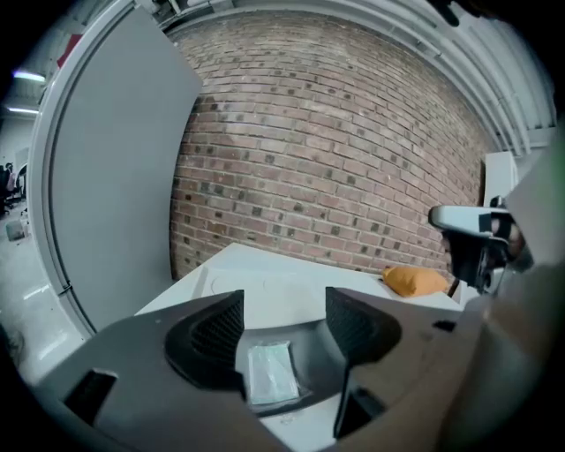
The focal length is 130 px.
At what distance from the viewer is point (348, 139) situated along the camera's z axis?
490 mm

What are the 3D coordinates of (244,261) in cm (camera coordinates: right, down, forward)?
(-14.7, 13.1, 46.5)

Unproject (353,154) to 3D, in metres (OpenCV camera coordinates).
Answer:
(0.301, -0.310, 0.504)

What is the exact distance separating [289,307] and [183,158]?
0.774m

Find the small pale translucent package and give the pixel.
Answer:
(269, 371)

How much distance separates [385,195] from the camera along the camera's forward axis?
1.741 feet

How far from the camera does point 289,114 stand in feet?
1.573

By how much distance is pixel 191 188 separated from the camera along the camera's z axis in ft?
1.836

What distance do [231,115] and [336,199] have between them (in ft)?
2.021

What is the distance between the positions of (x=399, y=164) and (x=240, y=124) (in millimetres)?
771

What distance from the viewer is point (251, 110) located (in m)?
0.480

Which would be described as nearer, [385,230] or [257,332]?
[257,332]

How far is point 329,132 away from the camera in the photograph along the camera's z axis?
19.28 inches

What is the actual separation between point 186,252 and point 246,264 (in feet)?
1.451

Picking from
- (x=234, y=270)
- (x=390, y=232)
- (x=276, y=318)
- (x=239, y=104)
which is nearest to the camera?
(x=276, y=318)

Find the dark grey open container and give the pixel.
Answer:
(311, 355)

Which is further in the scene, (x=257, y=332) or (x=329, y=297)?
(x=257, y=332)

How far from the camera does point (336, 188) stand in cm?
54.0

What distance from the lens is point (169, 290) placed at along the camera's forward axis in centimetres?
23.6
